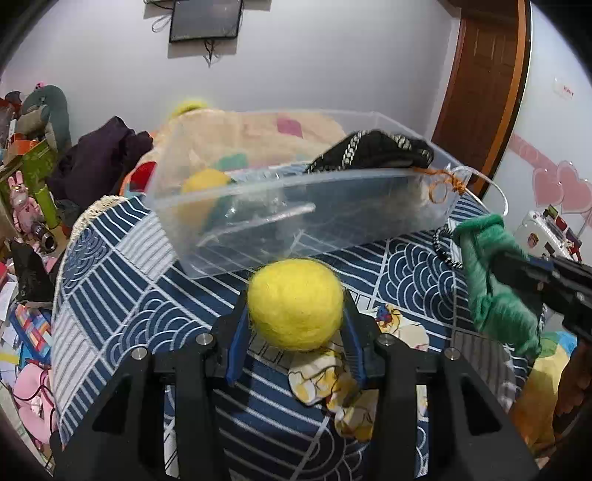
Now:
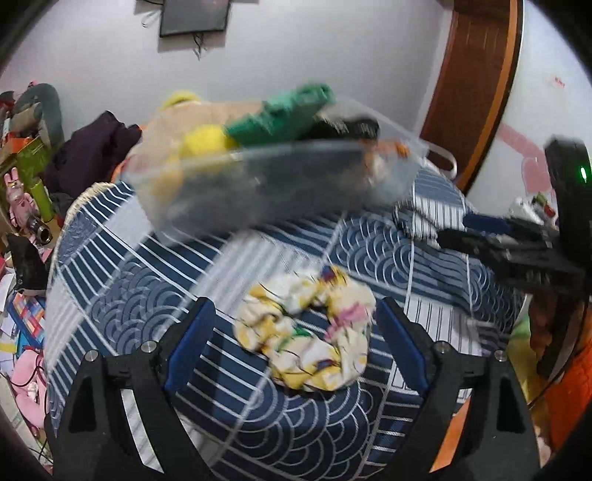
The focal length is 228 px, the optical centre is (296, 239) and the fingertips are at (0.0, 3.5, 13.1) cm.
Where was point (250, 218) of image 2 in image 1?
[290, 249]
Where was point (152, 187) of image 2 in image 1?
[180, 214]
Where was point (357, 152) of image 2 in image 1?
[405, 180]
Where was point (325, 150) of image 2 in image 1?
[374, 178]
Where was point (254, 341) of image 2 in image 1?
[313, 395]
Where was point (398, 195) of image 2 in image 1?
[437, 221]
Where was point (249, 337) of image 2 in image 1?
[307, 390]
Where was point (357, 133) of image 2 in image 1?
[409, 161]
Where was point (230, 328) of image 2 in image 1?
[284, 380]
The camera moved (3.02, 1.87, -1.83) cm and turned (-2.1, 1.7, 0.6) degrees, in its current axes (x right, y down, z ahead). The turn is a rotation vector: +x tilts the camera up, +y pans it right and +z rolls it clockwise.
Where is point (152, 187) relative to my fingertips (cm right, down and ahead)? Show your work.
Same point in image 1: (180, 214)
Lens distortion: too large to triangulate
Depth: about 12.6 cm
Right of the camera: about -9.5 cm
Down from the camera: about -3.4 cm
Offset = (right, down, depth) - fingertips = (-9.5, -3.4, 12.6) - (0.0, 3.5, 13.1) = (-9.5, -6.9, -0.5) cm
Between the fingers? no
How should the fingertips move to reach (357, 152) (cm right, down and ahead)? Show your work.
Same point in image 1: (405, 180)
Lens distortion: too large to triangulate
Depth: about 16.1 cm
Right of the camera: about 4.6 cm
Down from the camera: about -6.6 cm
Offset = (right, down, depth) - fingertips = (4.6, -6.6, 16.1) - (0.0, 3.5, 13.1) = (4.6, -10.1, 3.0) cm
Between the fingers? no
